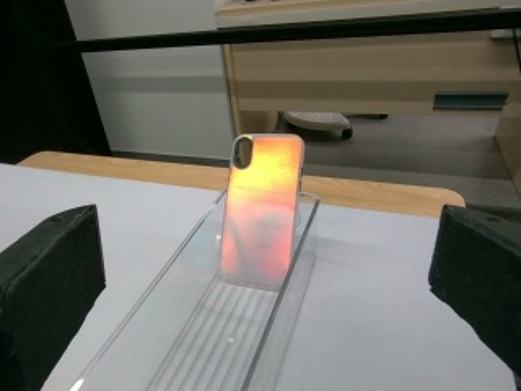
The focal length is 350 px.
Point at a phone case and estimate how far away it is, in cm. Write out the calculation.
Position in the image: (264, 183)
Opposite edges: (252, 280), (269, 136)
Span in pixels = √((269 - 252)² + (280 - 136)²) = 145 px
Physical span ≈ 14.1 cm
Depth = focal length · physical span / span in pixels = 350 · 14.1 / 145 = 34.0 cm
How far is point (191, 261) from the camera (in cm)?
31.8
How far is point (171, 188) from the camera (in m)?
0.527
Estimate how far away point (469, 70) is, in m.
1.156
